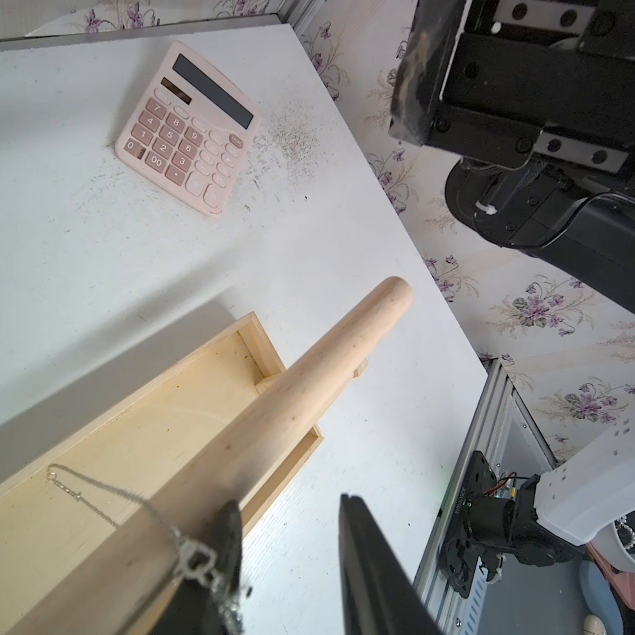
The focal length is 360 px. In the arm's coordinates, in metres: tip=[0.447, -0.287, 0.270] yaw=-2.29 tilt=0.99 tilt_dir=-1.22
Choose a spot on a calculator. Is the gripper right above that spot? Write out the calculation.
Calculator: pixel (188, 128)
Spot straight below the gripper: (110, 474)
Offset right in the picture ≈ 0.019 m
Offset up in the picture ≈ 0.326 m
Picture right, in the arm's axes = (cos(yaw), sin(yaw)) = (cos(-2.29), sin(-2.29)) = (-0.659, -0.752)
Picture up, in the arm's axes = (-sin(yaw), cos(yaw)) = (0.752, -0.659)
Move = offset right × picture right + offset up × picture up = 0.019 × (-0.659, -0.752) + 0.326 × (0.752, -0.659) = (0.233, -0.229) m
Target = tip + move = (0.447, -0.287) + (0.233, -0.229) = (0.680, -0.516) m
Length of the move = √(0.233² + (-0.229)²) = 0.327 m
Lined up (within 0.02 m)? 0.327 ≥ 0.02, so no
